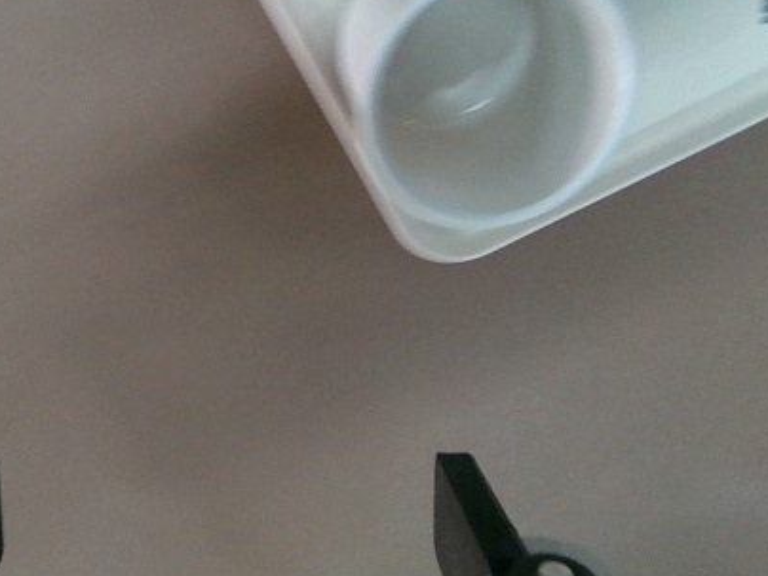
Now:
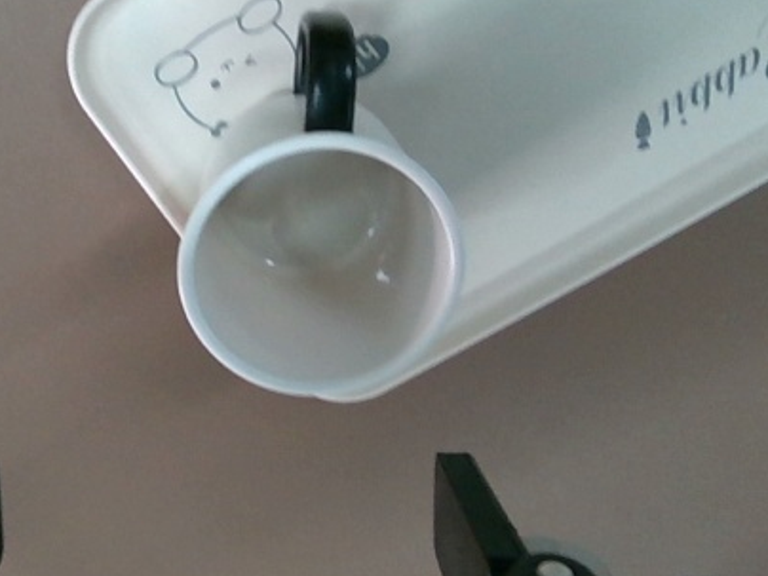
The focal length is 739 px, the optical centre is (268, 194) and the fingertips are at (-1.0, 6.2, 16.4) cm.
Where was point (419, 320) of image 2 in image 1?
[576, 159]
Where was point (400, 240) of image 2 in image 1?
[536, 90]
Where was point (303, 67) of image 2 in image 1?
out of view
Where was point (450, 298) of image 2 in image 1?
[618, 131]
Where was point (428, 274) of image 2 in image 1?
[585, 113]
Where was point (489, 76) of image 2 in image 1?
out of view
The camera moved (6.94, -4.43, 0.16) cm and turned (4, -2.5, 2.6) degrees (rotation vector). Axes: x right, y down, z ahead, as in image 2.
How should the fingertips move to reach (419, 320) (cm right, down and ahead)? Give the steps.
In image 1: (576, 159)
Lens distortion: small
With the camera's turn undone = (576, 159) rotated by (-4, 2.5, -2.6) degrees = (613, 196)
Disparity in x = 613 - 419 = 194 px
Pixels from centre = 613 - 268 = 345 px
Depth = (focal length * move right - pixels from centre * move ahead) / disparity = (739 * 6.94 - 345 * 0.16) / 194 = (5128.66 - 55.2) / 194 = 5073.46 / 194 = 26.2 cm
Right of the camera = (x - centre x) * depth / focal length = (419 - 268) * 26.2 / 739 = 5.4 cm
Down from the camera = (y - centre y) * depth / focal length = (320 - 194) * 26.2 / 739 = 4.5 cm
From the fingertips = (right, down, depth) - fingertips = (5.4, 4.5, 26.2) - (-1.0, 6.2, 16.4) = (6.4, -1.7, 9.8) cm
Would closing now pinch that exact spot? no
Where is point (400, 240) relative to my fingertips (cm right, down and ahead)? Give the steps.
In image 1: (536, 90)
Lens distortion: small
With the camera's turn undone = (536, 90) rotated by (-4, 2.5, -2.6) degrees = (567, 128)
Disparity in x = 567 - 400 = 167 px
Pixels from centre = 567 - 268 = 299 px
Depth = (focal length * move right - pixels from centre * move ahead) / disparity = (739 * 6.94 - 299 * 0.16) / 167 = (5128.66 - 47.84) / 167 = 5080.82 / 167 = 30.4 cm
Right of the camera = (x - centre x) * depth / focal length = (400 - 268) * 30.4 / 739 = 5.4 cm
Down from the camera = (y - centre y) * depth / focal length = (240 - 194) * 30.4 / 739 = 1.9 cm
From the fingertips = (right, down, depth) - fingertips = (5.4, 1.9, 30.4) - (-1.0, 6.2, 16.4) = (6.4, -4.3, 14.0) cm
Would closing now pinch that exact spot? no
